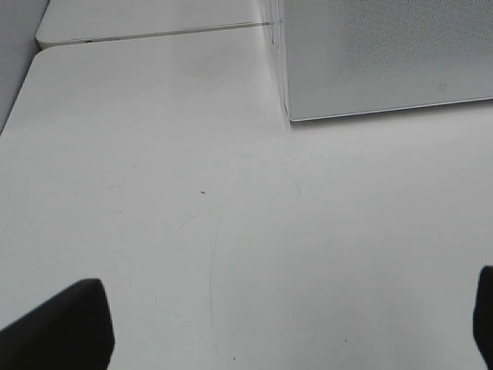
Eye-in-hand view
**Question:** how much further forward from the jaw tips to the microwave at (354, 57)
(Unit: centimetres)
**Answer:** 36.9

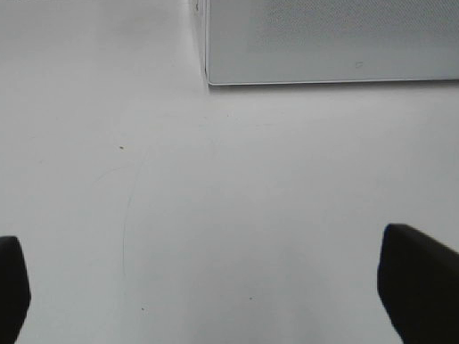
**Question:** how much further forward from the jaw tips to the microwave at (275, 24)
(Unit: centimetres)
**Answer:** 38.2

